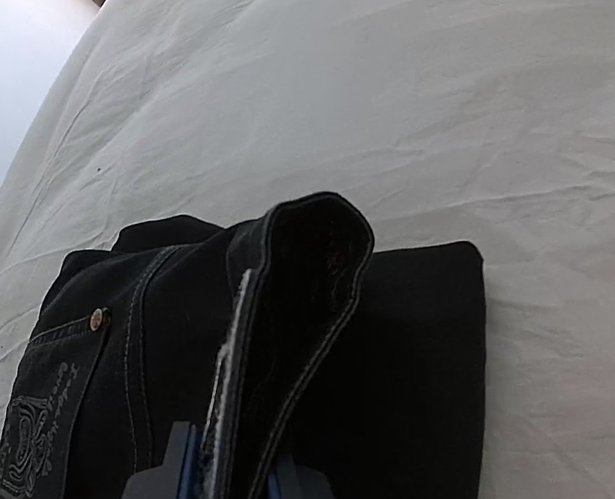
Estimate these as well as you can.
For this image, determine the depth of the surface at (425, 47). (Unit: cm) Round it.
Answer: 28 cm
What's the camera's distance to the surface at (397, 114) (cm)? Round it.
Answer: 25 cm
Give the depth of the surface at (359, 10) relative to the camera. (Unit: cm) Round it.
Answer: 33 cm
